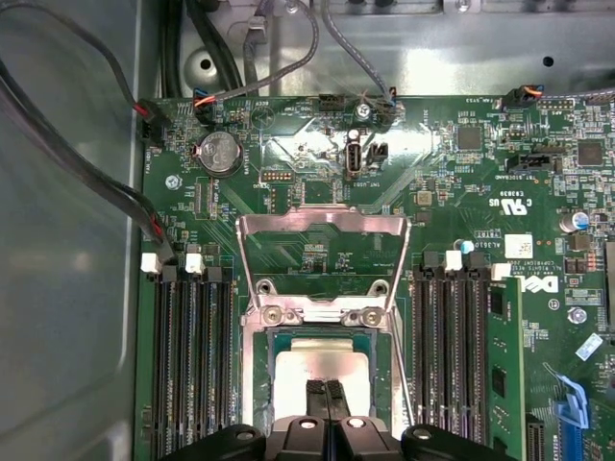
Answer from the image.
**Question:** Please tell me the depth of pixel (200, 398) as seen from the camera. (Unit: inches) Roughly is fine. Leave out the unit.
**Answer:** 7

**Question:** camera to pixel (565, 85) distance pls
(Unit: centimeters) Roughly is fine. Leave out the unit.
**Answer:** 20

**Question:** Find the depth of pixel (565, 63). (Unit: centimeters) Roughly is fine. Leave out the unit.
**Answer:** 20

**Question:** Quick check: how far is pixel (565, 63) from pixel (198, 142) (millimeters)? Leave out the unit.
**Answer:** 198

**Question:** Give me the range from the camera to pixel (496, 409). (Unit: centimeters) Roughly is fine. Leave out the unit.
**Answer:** 16

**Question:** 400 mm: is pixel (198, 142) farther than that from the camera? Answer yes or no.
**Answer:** No

